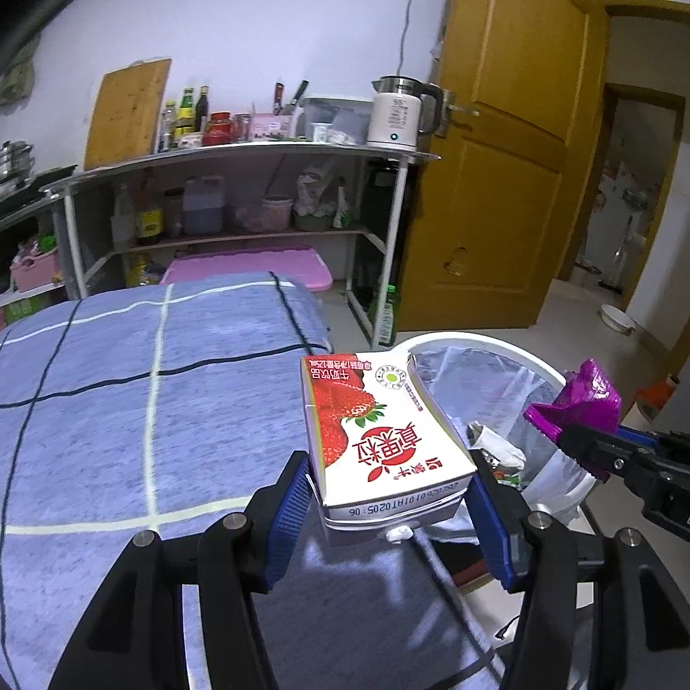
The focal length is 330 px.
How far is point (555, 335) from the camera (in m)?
1.63
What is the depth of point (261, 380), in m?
0.28
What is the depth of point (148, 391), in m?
0.24
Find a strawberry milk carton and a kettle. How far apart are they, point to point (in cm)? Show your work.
Strawberry milk carton: pixel (390, 463), depth ≈ 9.9 cm
Kettle: pixel (396, 106), depth ≈ 67.4 cm
Difference in the image plane ≈ 75.0 cm
Depth difference = 67.4 - 9.9 = 57.5 cm
Total distance = sqrt(difference in the image plane^2 + depth difference^2) = sqrt(75.0^2 + 57.5^2) = 94.5 cm
